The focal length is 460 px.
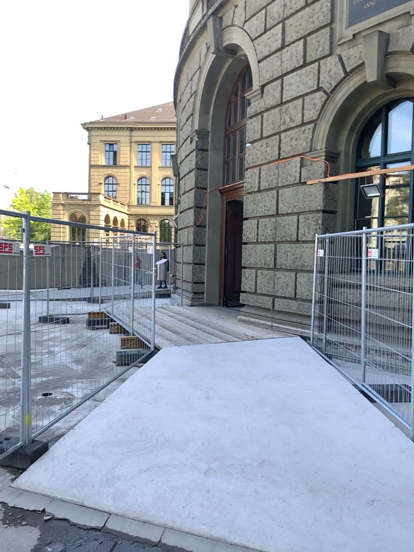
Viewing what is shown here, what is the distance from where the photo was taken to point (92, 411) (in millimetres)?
4426

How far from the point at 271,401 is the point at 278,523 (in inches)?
76.6

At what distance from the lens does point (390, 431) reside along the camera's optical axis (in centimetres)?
412

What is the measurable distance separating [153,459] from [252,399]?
1520mm

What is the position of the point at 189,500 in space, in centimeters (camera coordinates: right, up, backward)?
(-11, -152, -304)

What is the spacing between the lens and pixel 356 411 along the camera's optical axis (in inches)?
178

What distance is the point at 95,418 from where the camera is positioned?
13.8 feet

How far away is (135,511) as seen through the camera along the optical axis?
293 cm

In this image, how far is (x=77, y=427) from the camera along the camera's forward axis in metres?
4.09

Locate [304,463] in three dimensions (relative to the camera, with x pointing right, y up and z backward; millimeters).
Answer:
(746, -1475, -3494)

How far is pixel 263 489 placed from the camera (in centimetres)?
315

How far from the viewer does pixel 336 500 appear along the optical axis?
119 inches

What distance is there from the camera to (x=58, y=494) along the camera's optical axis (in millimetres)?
3053

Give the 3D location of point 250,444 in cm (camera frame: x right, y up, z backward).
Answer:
(36, -144, -380)
